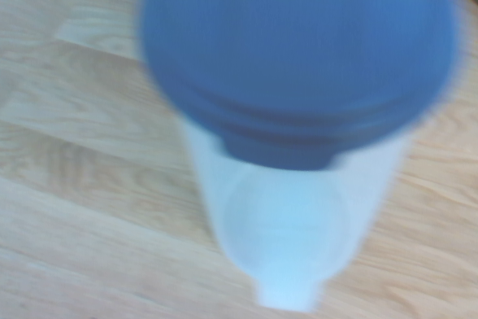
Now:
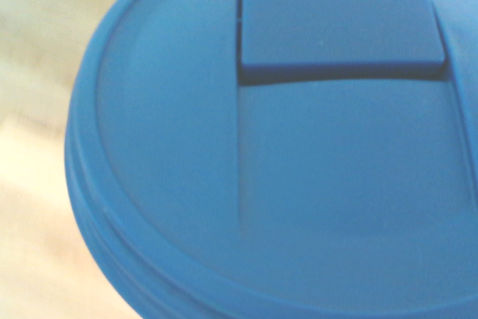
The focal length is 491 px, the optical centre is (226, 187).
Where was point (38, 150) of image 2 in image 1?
out of view
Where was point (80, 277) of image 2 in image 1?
out of view
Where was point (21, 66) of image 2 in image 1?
[214, 245]
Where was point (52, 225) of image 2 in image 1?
out of view
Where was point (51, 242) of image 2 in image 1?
out of view
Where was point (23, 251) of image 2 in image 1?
out of view
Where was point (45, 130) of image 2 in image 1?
out of view
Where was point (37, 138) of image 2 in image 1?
out of view
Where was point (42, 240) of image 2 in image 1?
out of view
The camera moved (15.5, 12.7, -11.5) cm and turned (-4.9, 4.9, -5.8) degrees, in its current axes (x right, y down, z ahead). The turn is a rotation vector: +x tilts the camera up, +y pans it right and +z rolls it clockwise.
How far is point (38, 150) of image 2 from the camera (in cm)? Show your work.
Match in image 1: out of view, so can't triangulate
Depth by eye ~ 44.6 cm
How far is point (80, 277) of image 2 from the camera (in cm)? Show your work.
Match in image 1: out of view, so can't triangulate
Depth by eye ~ 40.1 cm
